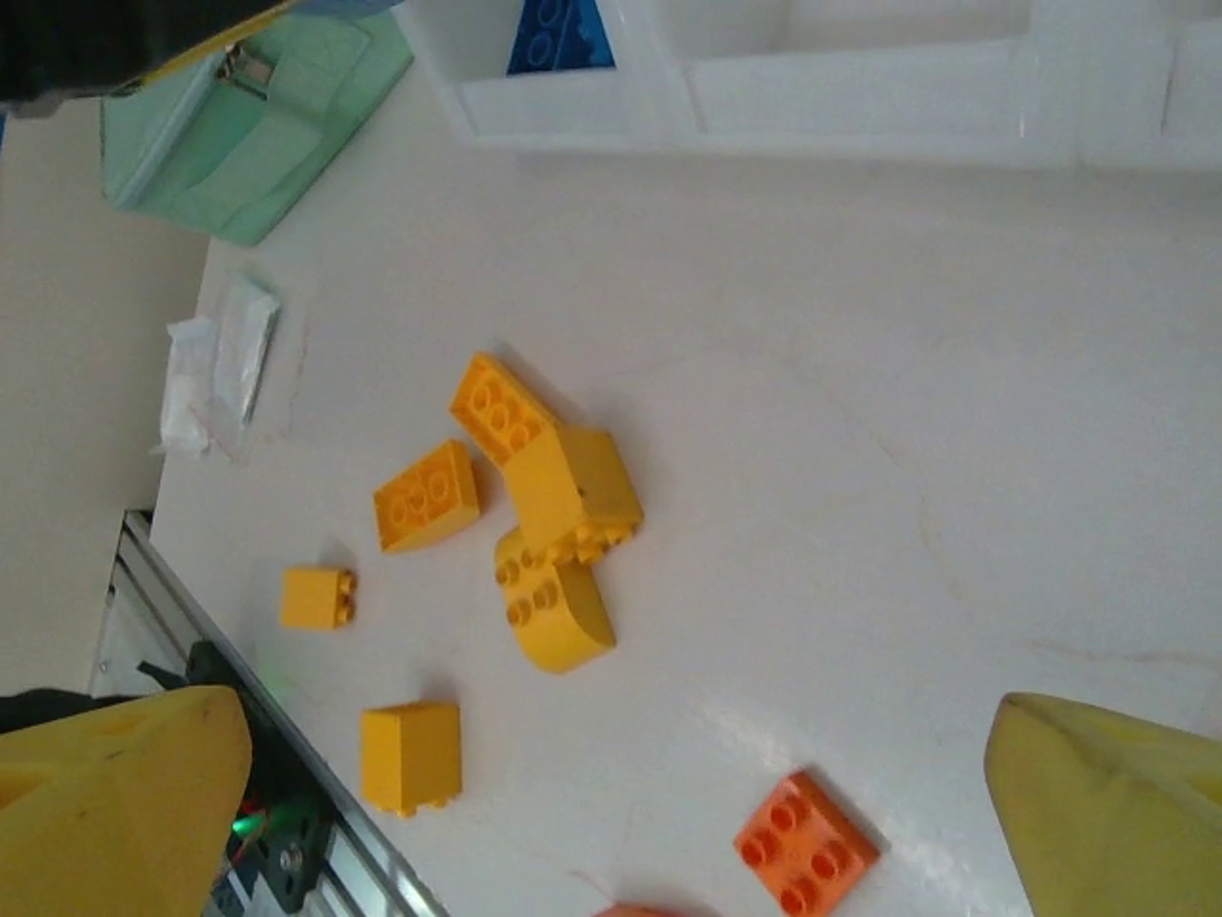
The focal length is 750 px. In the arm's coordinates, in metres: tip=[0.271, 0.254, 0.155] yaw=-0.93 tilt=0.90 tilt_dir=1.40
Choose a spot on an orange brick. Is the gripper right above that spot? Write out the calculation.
Orange brick: pixel (799, 845)
Going straight down, the gripper lands at: (962, 641)
Error right in the image ~ -0.045 m
Error up in the image ~ -0.060 m
Image right, in the arm's axes = (cos(yaw), sin(yaw)) = (cos(-0.93), sin(-0.93)) = (0.598, -0.802)
Image up, in the arm's axes = (-sin(yaw), cos(yaw)) = (0.802, 0.598)
Move = error right * image right + error up * image up = -0.045 * (0.598, -0.802) + (-0.060) * (0.802, 0.598) = (-0.075, 0.000) m
Goal = tip + move = (0.271, 0.254) + (-0.075, 0.000) = (0.196, 0.254) m
Length of the move = sqrt((-0.075)**2 + 0.000**2) = 0.075 m
Lined up (within 0.02 m)? 0.075 >= 0.02, so no
